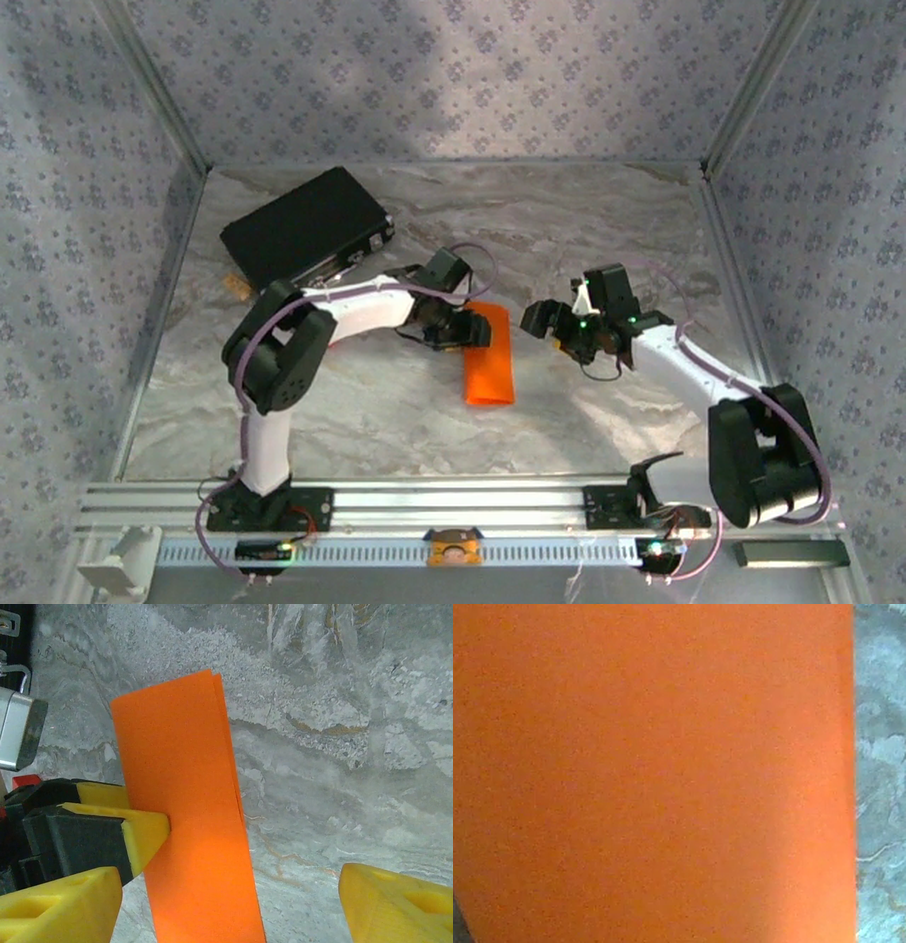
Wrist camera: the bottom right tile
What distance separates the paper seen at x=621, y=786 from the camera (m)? 0.075 m.
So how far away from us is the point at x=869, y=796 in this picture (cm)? 12.9 cm.
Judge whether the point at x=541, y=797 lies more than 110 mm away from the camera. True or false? False.
